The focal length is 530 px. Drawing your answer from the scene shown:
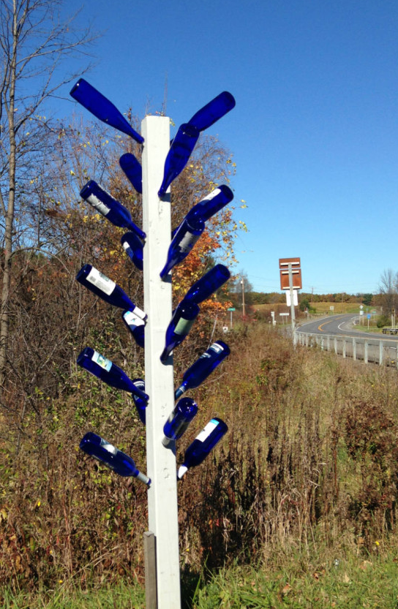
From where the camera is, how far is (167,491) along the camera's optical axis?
2.46 m

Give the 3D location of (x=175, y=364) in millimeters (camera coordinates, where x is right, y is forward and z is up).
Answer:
(-324, 7234, -817)

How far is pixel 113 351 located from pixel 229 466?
2.70 meters

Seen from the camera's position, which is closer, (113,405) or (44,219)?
(113,405)

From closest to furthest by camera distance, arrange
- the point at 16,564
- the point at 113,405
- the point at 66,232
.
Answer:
the point at 16,564
the point at 113,405
the point at 66,232

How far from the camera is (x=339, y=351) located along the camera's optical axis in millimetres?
21911

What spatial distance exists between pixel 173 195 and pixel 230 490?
609cm

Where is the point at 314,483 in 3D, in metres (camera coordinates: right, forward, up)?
(0.86, 3.94, -1.34)

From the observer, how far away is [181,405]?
2309 mm

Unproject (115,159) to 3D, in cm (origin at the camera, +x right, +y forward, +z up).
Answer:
(-146, 946, 256)

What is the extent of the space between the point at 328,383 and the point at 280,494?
6.59m

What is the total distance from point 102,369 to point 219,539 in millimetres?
1914

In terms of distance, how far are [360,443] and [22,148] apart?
843 cm

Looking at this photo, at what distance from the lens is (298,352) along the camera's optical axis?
13.3m

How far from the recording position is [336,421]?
563cm

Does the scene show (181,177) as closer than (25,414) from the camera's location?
No

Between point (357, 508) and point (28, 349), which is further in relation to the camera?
point (28, 349)

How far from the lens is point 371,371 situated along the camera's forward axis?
9854 mm

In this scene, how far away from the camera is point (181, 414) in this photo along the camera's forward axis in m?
2.32

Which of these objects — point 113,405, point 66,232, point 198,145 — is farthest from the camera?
point 198,145

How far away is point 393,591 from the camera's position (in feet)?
10.1

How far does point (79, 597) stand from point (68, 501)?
0.64m

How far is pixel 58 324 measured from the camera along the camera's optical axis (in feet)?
23.8
